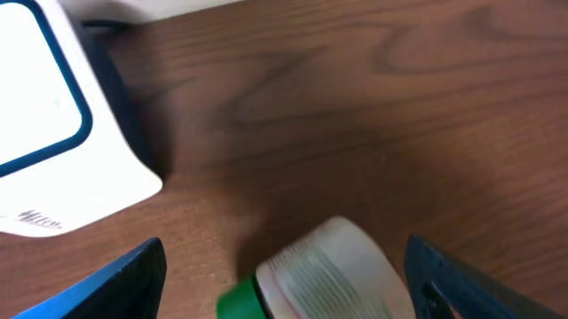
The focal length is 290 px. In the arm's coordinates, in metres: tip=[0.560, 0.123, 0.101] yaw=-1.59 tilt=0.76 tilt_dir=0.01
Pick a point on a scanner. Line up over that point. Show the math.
Scanner: pixel (49, 133)
Spot straight below the gripper: (285, 259)
Offset right in the image: about -0.115 m
Offset up in the image: about 0.059 m
Image right, in the arm's axes = (cos(yaw), sin(yaw)) = (cos(-1.59), sin(-1.59)) = (-0.019, -1.000)
Image up, in the arm's axes = (-sin(yaw), cos(yaw)) = (1.000, -0.019)
Move = offset right * image right + offset up * image up = -0.115 * (-0.019, -1.000) + 0.059 * (1.000, -0.019) = (0.061, 0.114) m
Target = tip + move = (0.560, 0.123) + (0.061, 0.114) = (0.621, 0.237) m
Length of the move = sqrt(0.061^2 + 0.114^2) = 0.129 m
Lined up before the move (within 0.02 m)? 0.129 >= 0.02, so no
